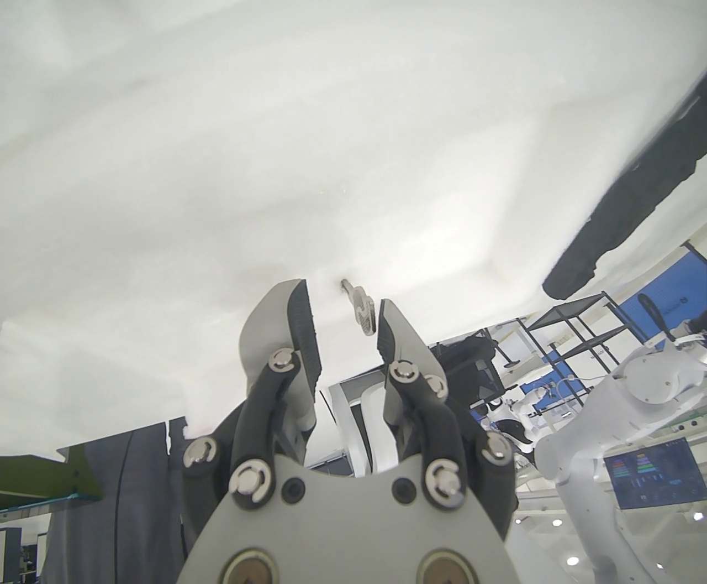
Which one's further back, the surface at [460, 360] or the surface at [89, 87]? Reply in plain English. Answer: When the surface at [460, 360] and the surface at [89, 87] are compared by camera distance, the farther is the surface at [460, 360].
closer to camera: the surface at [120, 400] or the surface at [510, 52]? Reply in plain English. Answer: Of the surface at [120, 400] and the surface at [510, 52], the camera is closer to the surface at [510, 52].
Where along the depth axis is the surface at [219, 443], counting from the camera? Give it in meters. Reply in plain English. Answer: The surface at [219, 443] is at a depth of 0.072 metres.
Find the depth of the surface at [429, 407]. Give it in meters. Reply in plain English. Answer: The z-distance from the camera to the surface at [429, 407] is 0.076 metres.
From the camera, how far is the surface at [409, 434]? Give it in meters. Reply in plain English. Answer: Seen from the camera, the surface at [409, 434] lies at a depth of 0.074 metres.
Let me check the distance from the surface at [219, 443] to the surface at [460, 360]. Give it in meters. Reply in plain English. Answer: Measured point to point, the surface at [219, 443] and the surface at [460, 360] are 2.121 metres apart.
